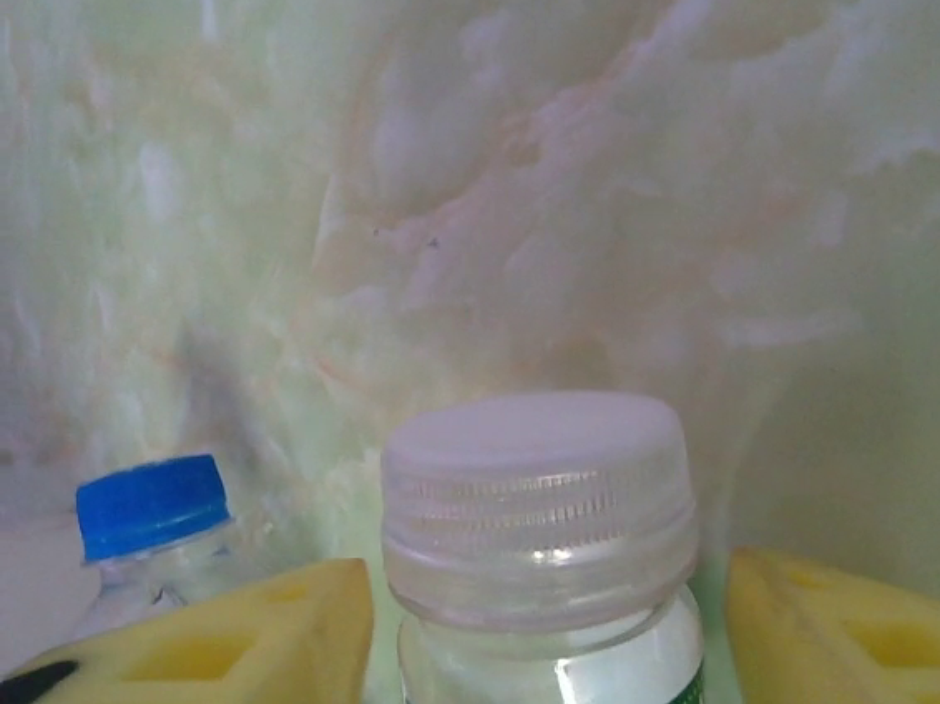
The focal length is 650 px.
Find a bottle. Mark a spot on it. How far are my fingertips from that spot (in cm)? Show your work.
Where the fingertips would meet: at (548, 586), depth ~ 9.3 cm
Bottle: at (540, 543), depth ~ 7.3 cm
Ahead = object depth - fingertip depth = 7.3 - 9.3 = -2.0 cm
Right of the fingertips ~ -0.1 cm
Down from the fingertips ~ -1.3 cm
Straight-line distance = sqrt(ahead**2 + right**2 + down**2) = sqrt((-2.0)**2 + (-0.1)**2 + (-1.3)**2) = 2.4 cm
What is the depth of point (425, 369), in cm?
13.2
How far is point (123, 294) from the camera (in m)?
0.200
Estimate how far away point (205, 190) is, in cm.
16.6
